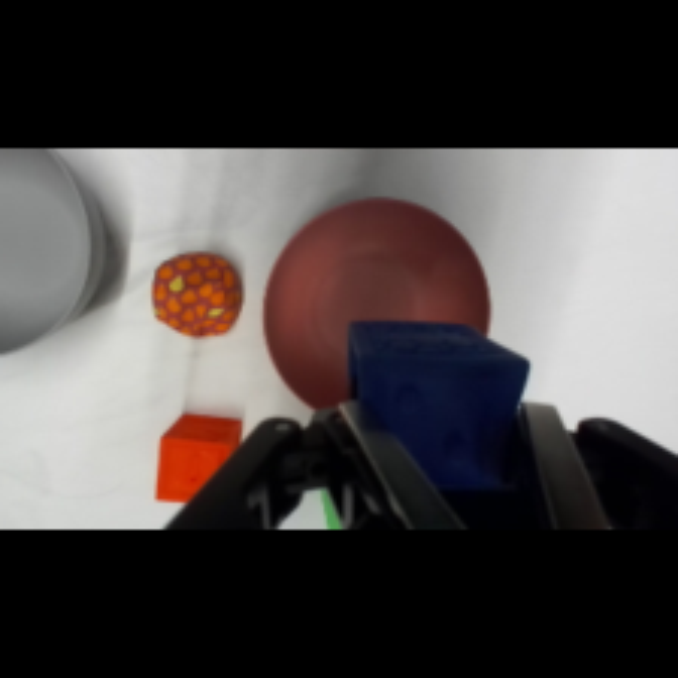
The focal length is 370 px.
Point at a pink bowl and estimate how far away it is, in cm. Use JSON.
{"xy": [379, 295], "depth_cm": 32.9}
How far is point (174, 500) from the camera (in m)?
0.301
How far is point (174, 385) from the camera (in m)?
0.334
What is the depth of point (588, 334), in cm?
35.5
